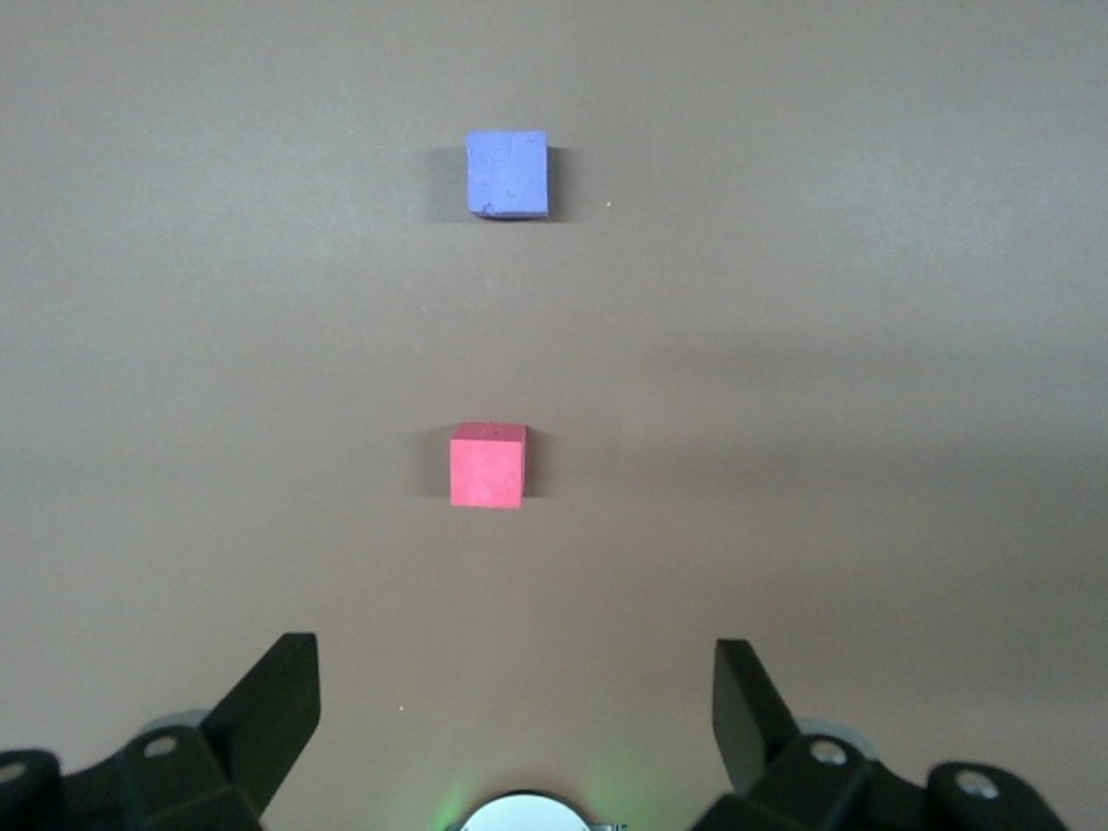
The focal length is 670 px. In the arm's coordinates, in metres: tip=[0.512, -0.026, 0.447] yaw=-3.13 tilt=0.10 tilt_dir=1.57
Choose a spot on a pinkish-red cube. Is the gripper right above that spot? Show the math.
Pinkish-red cube: pixel (490, 468)
Spot straight below the gripper: (548, 398)
Error right in the picture ≈ -0.049 m
Error up in the picture ≈ -0.050 m
Picture right, in the arm's axes = (cos(yaw), sin(yaw)) = (cos(-3.13), sin(-3.13)) = (-1.000, -0.012)
Picture up, in the arm's axes = (-sin(yaw), cos(yaw)) = (0.012, -1.000)
Move = error right × picture right + error up × picture up = -0.049 × (-1.000, -0.012) + (-0.050) × (0.012, -1.000) = (0.048, 0.051) m
Goal = tip + move = (0.512, -0.026) + (0.048, 0.051) = (0.560, 0.025) m
Length of the move = √(0.048² + 0.051²) = 0.070 m
Lined up (within 0.02 m)? 0.070 ≥ 0.02, so no
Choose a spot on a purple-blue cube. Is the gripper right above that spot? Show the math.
Purple-blue cube: pixel (508, 172)
Spot straight below the gripper: (548, 398)
Error right in the picture ≈ -0.026 m
Error up in the picture ≈ 0.184 m
Picture right, in the arm's axes = (cos(yaw), sin(yaw)) = (cos(-3.13), sin(-3.13)) = (-1.000, -0.012)
Picture up, in the arm's axes = (-sin(yaw), cos(yaw)) = (0.012, -1.000)
Move = error right × picture right + error up × picture up = -0.026 × (-1.000, -0.012) + 0.184 × (0.012, -1.000) = (0.028, -0.184) m
Goal = tip + move = (0.512, -0.026) + (0.028, -0.184) = (0.540, -0.210) m
Length of the move = √(0.028² + (-0.184)²) = 0.186 m
Lined up (within 0.02 m)? 0.186 ≥ 0.02, so no
